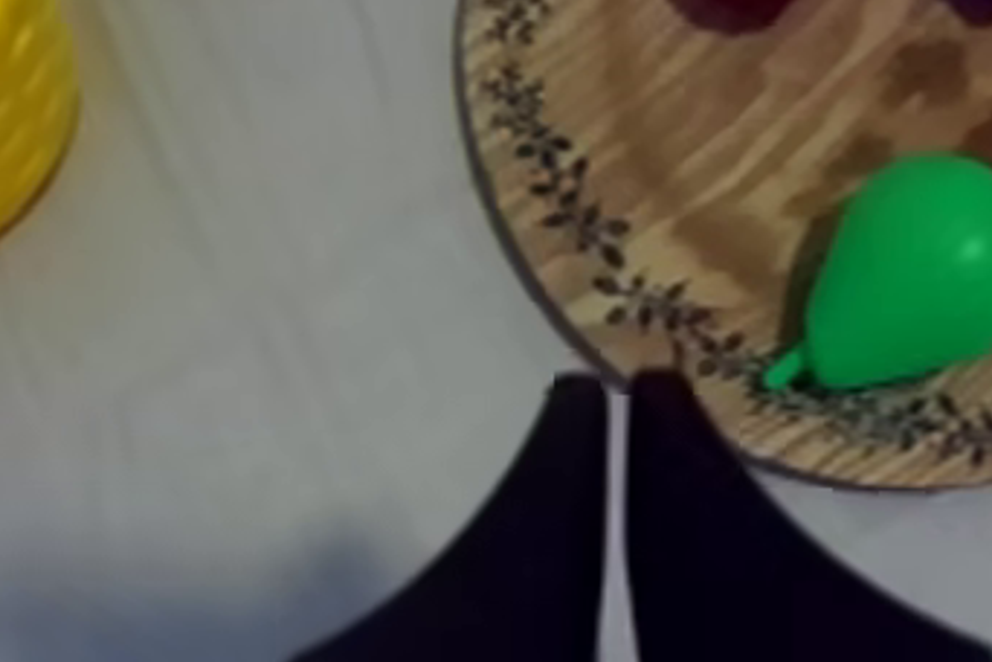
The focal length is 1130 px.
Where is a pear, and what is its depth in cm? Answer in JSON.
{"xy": [935, 262], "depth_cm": 33.5}
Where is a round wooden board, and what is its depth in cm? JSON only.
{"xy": [677, 137], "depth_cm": 40.8}
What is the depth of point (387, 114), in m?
0.412
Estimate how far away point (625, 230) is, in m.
0.390
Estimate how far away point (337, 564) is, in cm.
36.4
